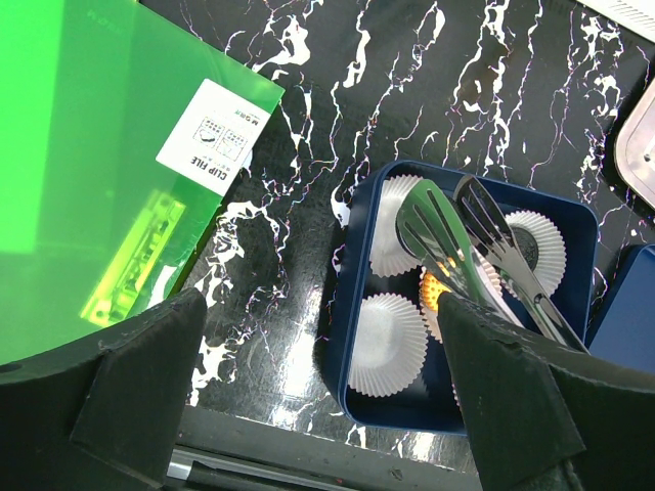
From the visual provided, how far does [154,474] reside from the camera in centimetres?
10.5

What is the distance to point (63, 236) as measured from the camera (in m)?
0.264

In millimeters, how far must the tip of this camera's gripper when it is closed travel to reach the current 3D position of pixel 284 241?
168

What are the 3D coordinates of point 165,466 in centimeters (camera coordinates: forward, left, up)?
(11.3, 4.7, -6.2)

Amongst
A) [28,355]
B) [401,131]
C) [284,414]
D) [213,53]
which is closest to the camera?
[28,355]

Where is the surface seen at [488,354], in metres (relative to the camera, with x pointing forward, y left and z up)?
(0.104, -0.042, -0.028)

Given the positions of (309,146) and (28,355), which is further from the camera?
(309,146)

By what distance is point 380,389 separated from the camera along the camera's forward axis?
0.300 m

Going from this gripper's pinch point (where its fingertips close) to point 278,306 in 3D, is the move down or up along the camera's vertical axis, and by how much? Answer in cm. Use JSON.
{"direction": "down", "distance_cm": 2.5}

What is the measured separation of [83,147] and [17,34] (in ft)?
0.276

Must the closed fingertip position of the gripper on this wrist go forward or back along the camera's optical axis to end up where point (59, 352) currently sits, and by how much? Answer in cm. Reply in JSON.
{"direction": "back", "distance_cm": 6.3}

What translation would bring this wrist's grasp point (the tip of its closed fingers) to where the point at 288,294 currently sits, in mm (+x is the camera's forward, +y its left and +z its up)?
(162, 30, -16)

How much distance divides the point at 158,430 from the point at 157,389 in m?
0.011

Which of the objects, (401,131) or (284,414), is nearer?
(284,414)

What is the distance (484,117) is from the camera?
1.151 feet

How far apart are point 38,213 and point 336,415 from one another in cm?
25.9

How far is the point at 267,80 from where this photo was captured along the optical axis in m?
0.294

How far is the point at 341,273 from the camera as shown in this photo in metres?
0.313

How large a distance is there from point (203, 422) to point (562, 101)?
423mm

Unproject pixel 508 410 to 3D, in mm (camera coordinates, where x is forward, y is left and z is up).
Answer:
(93, -42, -38)

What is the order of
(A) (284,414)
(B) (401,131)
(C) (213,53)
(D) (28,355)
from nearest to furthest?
(D) (28,355) → (C) (213,53) → (A) (284,414) → (B) (401,131)

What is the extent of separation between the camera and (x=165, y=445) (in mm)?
112

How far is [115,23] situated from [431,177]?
0.251 metres

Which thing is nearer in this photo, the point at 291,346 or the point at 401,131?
the point at 291,346

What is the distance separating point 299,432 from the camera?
311 millimetres

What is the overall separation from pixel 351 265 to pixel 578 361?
0.692ft

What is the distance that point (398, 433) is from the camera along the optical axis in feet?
1.075
